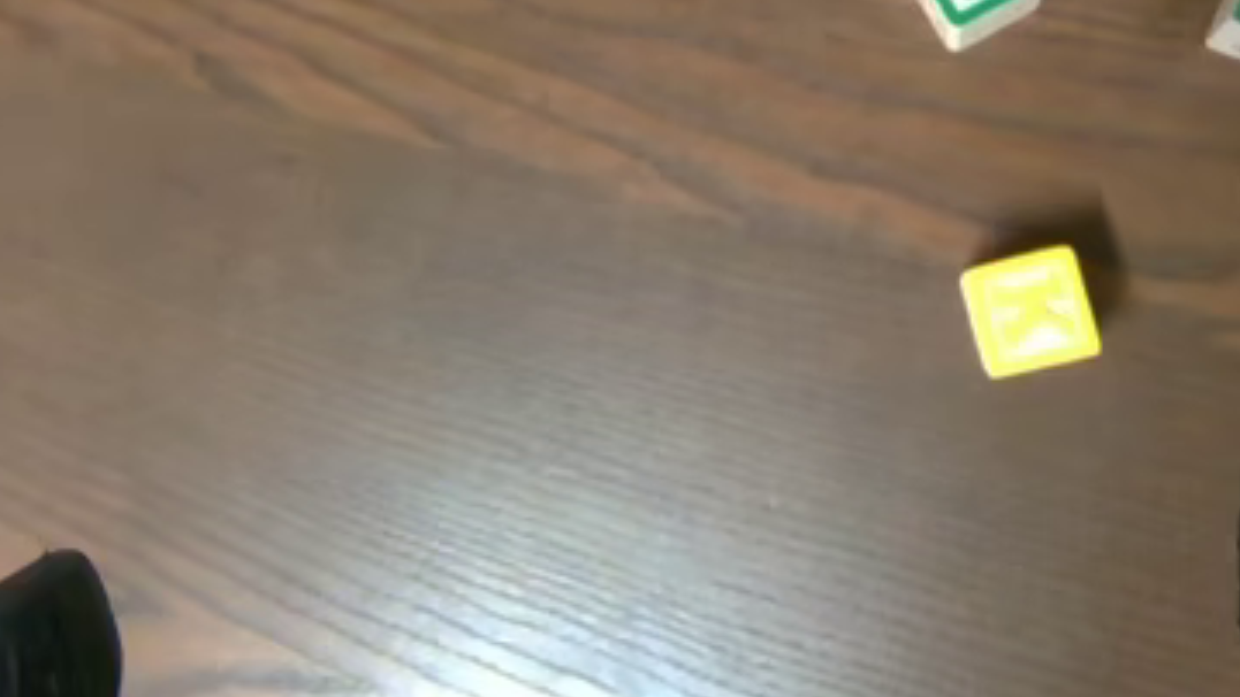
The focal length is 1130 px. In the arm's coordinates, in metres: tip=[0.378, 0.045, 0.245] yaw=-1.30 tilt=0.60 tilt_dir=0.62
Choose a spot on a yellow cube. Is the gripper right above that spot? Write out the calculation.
Yellow cube: at (1024, 291)
Where the gripper would land: (840, 436)
Offset right in the image ≈ 0.051 m
Offset up in the image ≈ 0.042 m
Image right, in the arm's axes = (cos(yaw), sin(yaw)) = (cos(-1.30), sin(-1.30)) = (0.267, -0.964)
Image up, in the arm's axes = (-sin(yaw), cos(yaw)) = (0.964, 0.267)
Move = offset right × image right + offset up × image up = 0.051 × (0.267, -0.964) + 0.042 × (0.964, 0.267) = (0.054, -0.038) m
New position = tip + move = (0.378, 0.045) + (0.054, -0.038) = (0.432, 0.007) m
Length of the move = √(0.054² + (-0.038)²) = 0.066 m
Lined up (within 0.02 m)? 0.066 ≥ 0.02, so no
